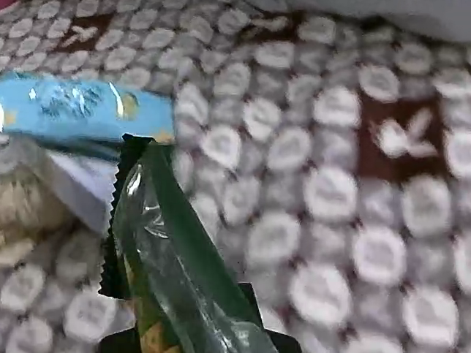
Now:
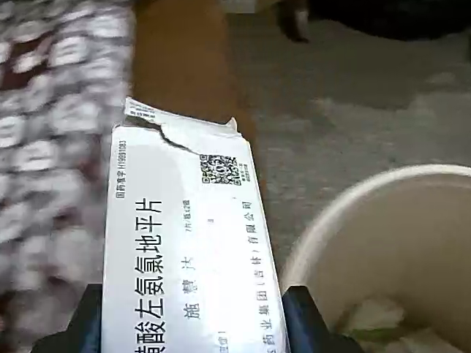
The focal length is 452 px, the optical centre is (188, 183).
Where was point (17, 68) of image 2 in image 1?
[380, 144]
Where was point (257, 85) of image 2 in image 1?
hidden
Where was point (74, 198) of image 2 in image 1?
out of view
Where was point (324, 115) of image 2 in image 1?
out of view
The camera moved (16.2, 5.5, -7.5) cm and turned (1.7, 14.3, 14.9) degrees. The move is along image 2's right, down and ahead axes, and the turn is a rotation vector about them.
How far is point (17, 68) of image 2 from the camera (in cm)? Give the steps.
Same point in image 1: (380, 144)
Lens distortion: too large to triangulate
Depth: about 31.2 cm
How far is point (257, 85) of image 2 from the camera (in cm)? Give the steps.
Same point in image 1: hidden, so can't triangulate
Depth: about 92.8 cm
